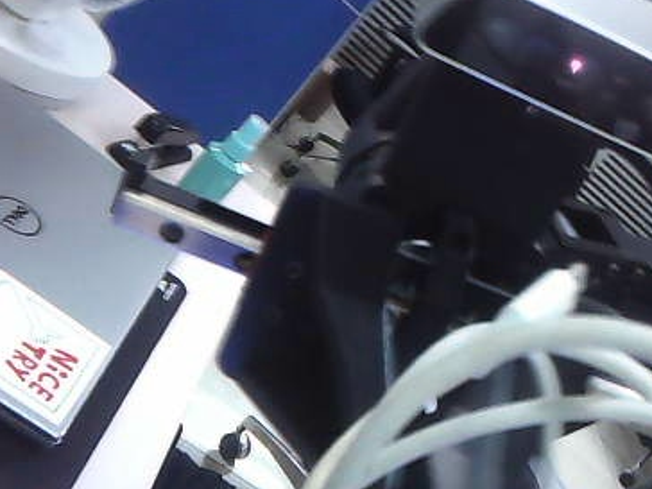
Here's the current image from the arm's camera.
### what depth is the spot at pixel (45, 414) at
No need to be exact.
0.50 m

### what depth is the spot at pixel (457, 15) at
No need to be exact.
0.17 m

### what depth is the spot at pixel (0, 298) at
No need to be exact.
0.55 m

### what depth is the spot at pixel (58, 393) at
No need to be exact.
0.52 m

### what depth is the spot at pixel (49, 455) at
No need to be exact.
0.50 m

